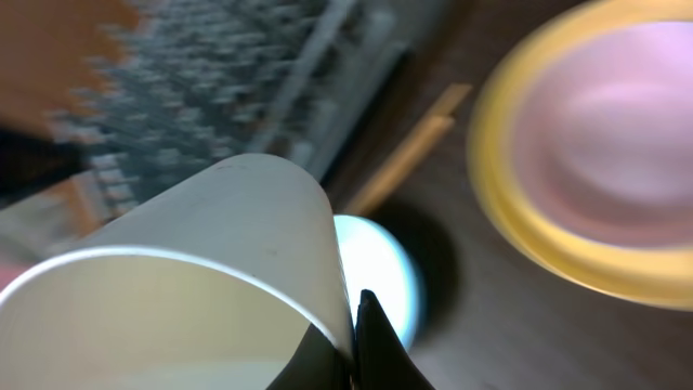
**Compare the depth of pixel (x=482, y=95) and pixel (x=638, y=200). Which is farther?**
pixel (x=482, y=95)

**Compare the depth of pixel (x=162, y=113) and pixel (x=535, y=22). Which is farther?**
pixel (x=162, y=113)

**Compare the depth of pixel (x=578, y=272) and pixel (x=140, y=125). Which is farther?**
pixel (x=140, y=125)

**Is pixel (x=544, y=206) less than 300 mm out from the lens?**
Yes

